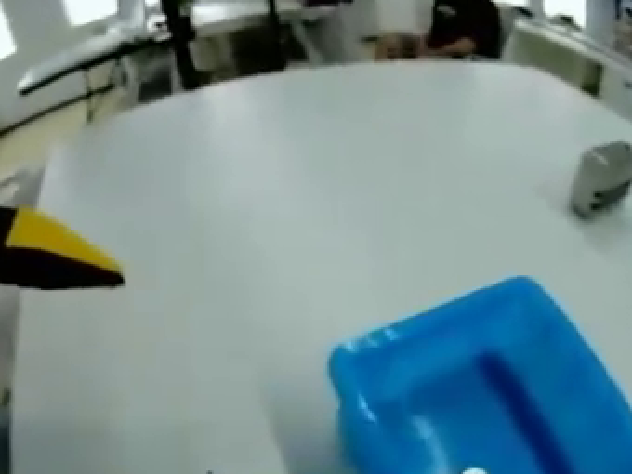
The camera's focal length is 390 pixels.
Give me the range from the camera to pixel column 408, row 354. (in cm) 16.8 cm
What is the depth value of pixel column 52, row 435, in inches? 6.3 in
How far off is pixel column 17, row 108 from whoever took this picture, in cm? 301.3 cm
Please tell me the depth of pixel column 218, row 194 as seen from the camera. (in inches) 13.6 in
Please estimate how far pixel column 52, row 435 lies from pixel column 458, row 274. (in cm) 27.8 cm
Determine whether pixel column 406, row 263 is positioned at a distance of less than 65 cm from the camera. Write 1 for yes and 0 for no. 1
